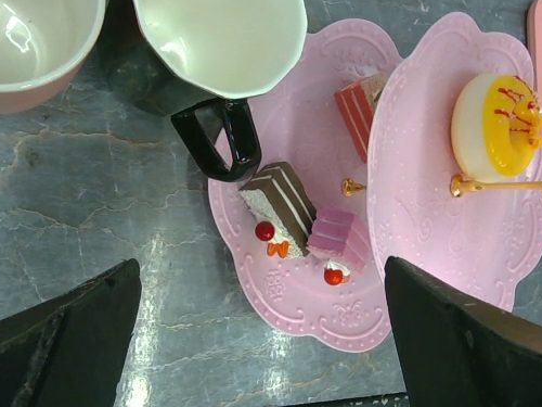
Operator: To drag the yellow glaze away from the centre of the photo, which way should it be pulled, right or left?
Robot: Right
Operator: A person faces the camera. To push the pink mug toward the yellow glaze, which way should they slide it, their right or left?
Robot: Left
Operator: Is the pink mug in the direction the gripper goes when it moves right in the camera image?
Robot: No
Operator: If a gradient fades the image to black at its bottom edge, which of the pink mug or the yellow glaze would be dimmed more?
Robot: The yellow glaze
